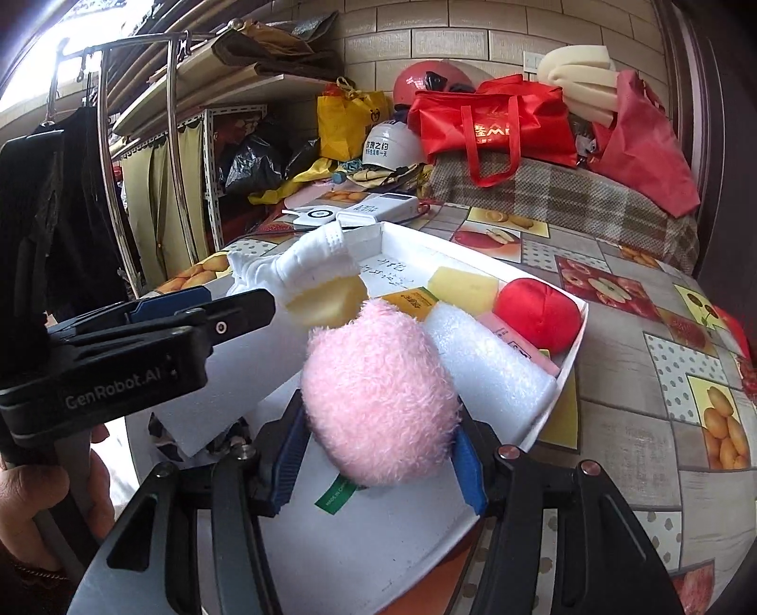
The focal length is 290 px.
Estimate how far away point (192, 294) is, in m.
0.164
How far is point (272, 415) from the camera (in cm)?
16.4
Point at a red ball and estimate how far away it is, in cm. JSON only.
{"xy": [537, 310], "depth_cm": 18.0}
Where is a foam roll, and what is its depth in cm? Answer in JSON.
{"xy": [506, 391], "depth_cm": 13.2}
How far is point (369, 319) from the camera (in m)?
0.110
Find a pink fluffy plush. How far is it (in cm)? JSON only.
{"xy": [379, 396], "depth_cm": 9.3}
